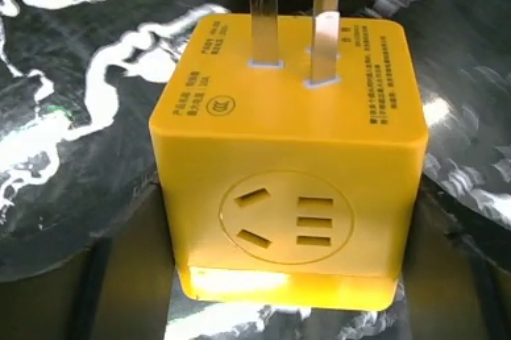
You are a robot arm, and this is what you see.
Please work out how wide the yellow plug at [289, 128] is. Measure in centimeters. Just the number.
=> 5.6
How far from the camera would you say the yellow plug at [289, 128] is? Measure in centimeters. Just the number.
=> 10.6
